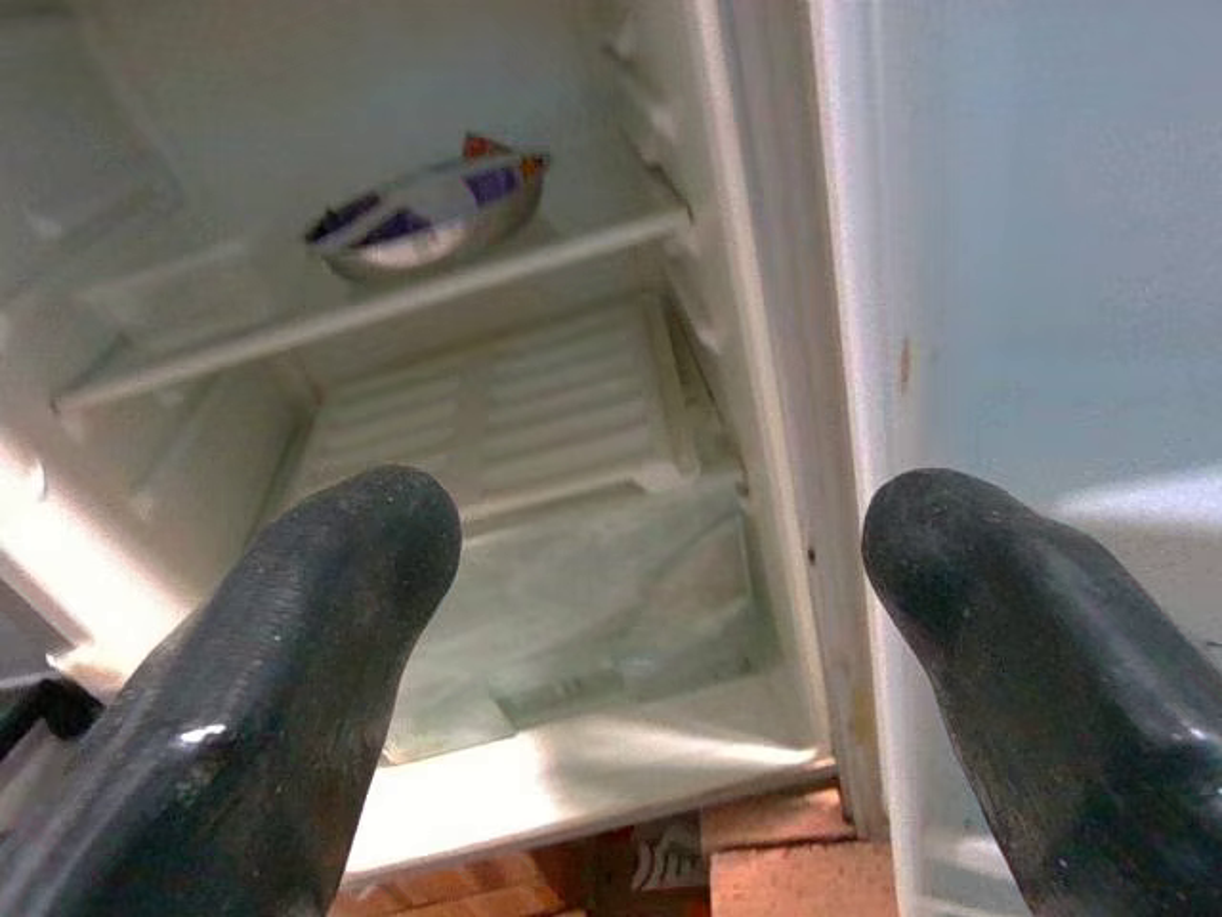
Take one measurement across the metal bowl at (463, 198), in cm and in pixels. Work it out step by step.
True size ≈ 14.9 cm
Endpoints: (332, 268), (547, 155)
Size in the image = sqrt((547 - 332)^2 + (268 - 155)^2) = 243 px
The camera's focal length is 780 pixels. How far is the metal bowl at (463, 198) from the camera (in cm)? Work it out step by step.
Depth = focal length * true size / size in the image = 780 * 14.9 / 243 = 47.8 cm
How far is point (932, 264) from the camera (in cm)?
22.3
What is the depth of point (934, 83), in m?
0.19
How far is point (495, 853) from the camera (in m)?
0.61
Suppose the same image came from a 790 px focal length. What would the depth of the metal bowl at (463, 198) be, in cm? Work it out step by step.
Depth = focal length * true size / size in the image = 790 * 14.9 / 243 = 48.4 cm
